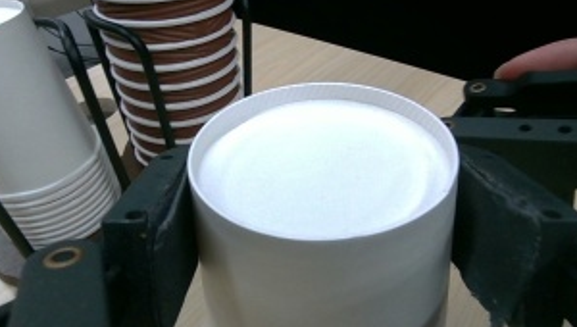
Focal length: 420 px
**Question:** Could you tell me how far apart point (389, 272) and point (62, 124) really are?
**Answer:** 21.4 cm

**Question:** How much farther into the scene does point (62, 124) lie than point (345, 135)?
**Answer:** 13.3 cm

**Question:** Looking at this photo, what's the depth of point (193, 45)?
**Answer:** 24.4 cm

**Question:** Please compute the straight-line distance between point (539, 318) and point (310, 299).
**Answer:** 4.0 cm

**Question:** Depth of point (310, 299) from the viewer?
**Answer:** 7.6 cm

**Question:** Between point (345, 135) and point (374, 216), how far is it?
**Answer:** 2.4 cm

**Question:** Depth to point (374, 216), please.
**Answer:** 7.8 cm

